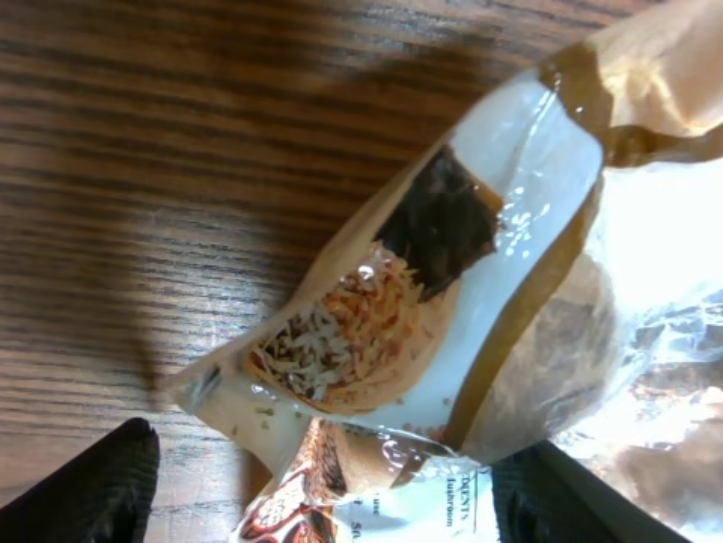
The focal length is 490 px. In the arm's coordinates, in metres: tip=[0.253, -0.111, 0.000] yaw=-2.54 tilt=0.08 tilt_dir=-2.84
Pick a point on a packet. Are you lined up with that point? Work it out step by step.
Packet: at (543, 264)
Spot straight below the gripper: (316, 446)
Offset right in the image ≈ 0.029 m
Offset up in the image ≈ 0.044 m
Image right, in the arm's axes = (cos(yaw), sin(yaw)) = (cos(-2.54), sin(-2.54)) = (-0.824, -0.566)
Image up, in the arm's axes = (-sin(yaw), cos(yaw)) = (0.566, -0.824)
Move = offset right * image right + offset up * image up = 0.029 * (-0.824, -0.566) + 0.044 * (0.566, -0.824) = (0.001, -0.053) m
Target = tip + move = (0.253, -0.111) + (0.001, -0.053) = (0.254, -0.164) m
Distance to move = sqrt(0.001^2 + (-0.053)^2) = 0.053 m
Lined up (within 0.02 m)? 0.053 >= 0.02, so no
